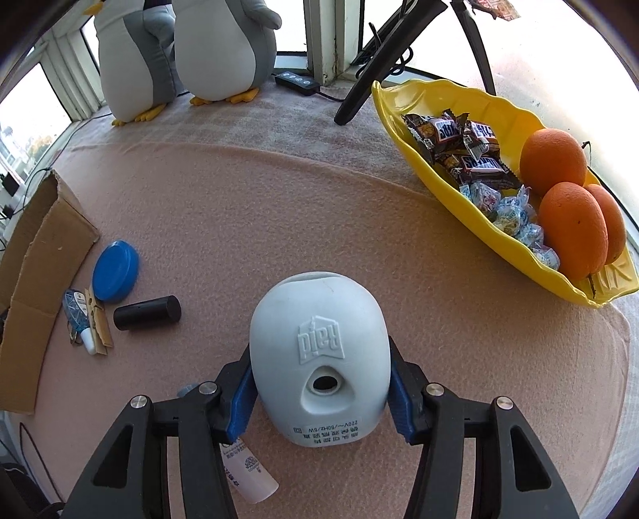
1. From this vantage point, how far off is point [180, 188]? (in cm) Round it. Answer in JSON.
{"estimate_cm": 18}
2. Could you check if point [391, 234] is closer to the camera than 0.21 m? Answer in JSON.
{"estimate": true}
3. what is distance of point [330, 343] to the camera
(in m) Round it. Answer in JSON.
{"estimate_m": 0.08}
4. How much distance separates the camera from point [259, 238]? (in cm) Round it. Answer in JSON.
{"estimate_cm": 15}
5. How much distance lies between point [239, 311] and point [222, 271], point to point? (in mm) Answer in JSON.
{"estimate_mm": 29}
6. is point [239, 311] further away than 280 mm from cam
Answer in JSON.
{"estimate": false}
